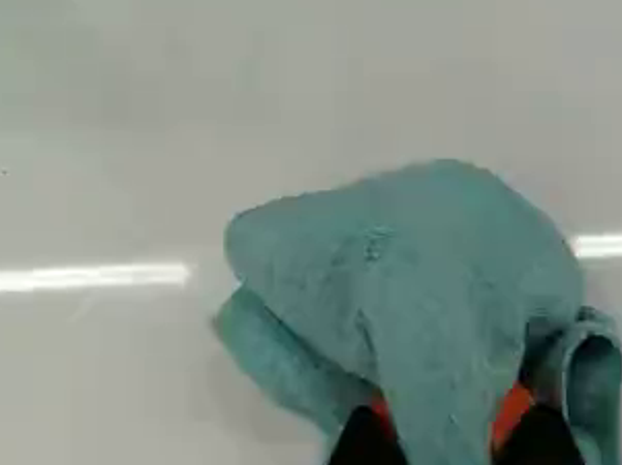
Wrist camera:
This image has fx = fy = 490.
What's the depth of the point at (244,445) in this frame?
20.6 cm

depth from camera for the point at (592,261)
20.0 cm

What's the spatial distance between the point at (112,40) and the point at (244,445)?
23.0 cm

